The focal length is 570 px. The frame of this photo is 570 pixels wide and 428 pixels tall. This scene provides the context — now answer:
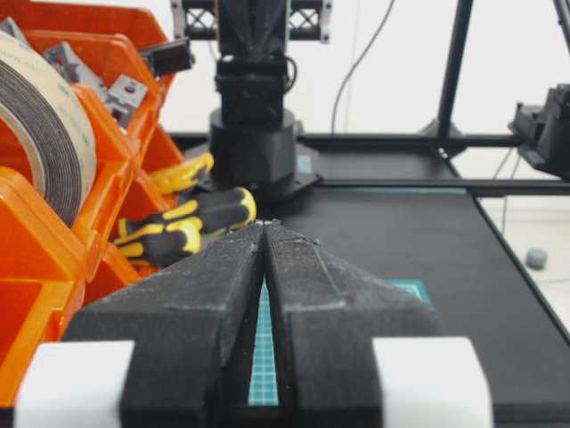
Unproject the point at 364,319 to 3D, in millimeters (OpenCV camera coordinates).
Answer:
(12, 15, 78)

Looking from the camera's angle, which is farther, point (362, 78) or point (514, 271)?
point (362, 78)

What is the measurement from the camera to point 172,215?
1.298 ft

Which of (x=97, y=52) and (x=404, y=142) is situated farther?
(x=404, y=142)

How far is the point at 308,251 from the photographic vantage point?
0.126 metres

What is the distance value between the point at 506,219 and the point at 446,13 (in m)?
0.782

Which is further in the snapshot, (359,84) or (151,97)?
(359,84)

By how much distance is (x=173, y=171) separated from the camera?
47.4cm

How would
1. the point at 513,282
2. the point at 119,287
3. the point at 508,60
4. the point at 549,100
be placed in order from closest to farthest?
the point at 119,287, the point at 513,282, the point at 549,100, the point at 508,60

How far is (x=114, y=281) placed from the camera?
32.8 cm

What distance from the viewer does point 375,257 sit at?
2.170 feet

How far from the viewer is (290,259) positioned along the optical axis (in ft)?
0.393

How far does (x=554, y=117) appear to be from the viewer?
834 mm

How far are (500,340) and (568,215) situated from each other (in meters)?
1.810

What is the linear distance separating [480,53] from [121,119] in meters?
1.613

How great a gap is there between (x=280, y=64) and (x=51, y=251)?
59.4 centimetres

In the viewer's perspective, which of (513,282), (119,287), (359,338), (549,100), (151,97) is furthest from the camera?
(549,100)

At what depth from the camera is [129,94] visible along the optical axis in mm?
375

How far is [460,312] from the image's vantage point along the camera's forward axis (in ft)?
1.907

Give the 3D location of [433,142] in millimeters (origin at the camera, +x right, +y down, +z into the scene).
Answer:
(262, -112, 935)

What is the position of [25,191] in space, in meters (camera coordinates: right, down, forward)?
(-0.091, -0.007, 0.206)

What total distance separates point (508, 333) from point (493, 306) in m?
0.041

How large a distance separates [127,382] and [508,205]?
7.510 ft
